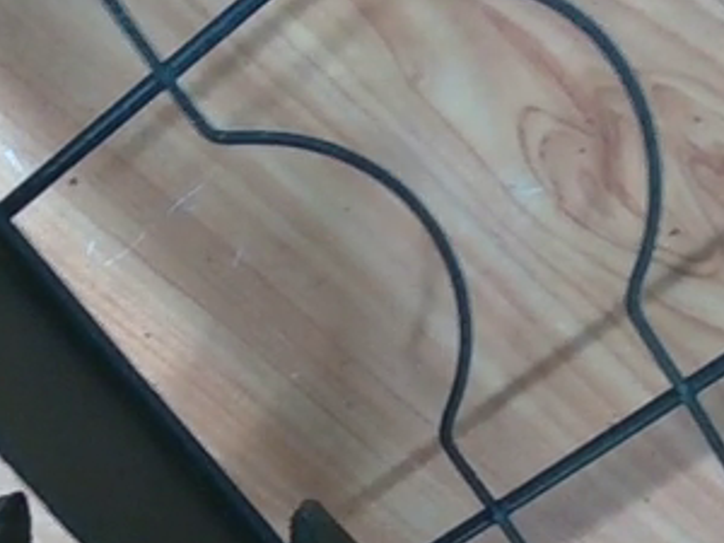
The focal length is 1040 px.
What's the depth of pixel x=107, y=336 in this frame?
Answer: 0.170 metres
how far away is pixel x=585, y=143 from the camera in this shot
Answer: 0.187 metres
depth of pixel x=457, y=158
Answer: 0.185 metres
